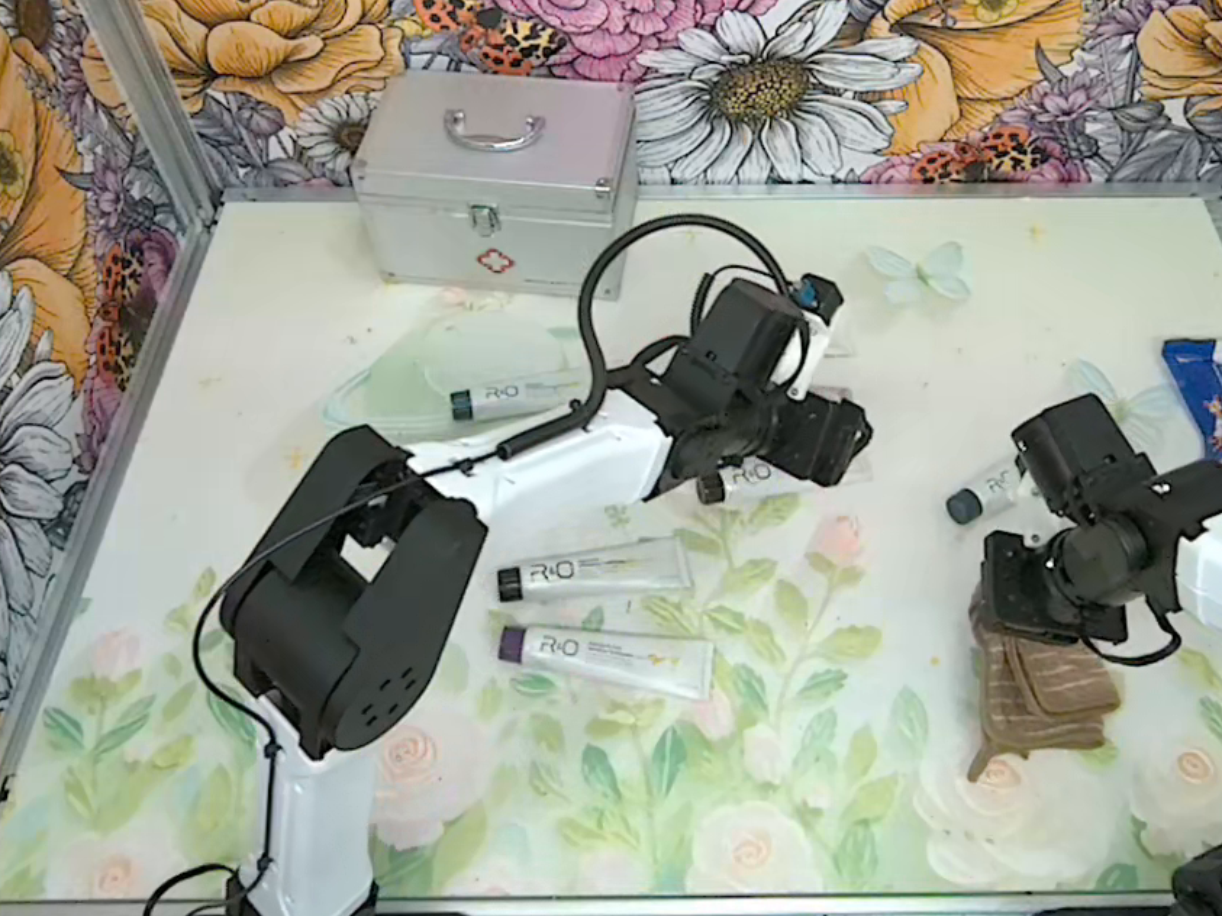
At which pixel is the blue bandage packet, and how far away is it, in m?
(1219, 402), 1.021 m
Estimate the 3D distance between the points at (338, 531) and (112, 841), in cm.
45.0
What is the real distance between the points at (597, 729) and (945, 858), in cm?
27.6
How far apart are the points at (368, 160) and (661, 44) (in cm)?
31.4
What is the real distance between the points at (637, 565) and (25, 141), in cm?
64.3
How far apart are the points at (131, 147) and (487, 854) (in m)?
0.779
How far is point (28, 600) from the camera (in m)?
0.960
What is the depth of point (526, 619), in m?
0.921
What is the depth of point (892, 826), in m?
0.822
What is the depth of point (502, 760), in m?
0.849
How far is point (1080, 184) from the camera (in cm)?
128.8
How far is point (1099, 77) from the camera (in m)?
1.159
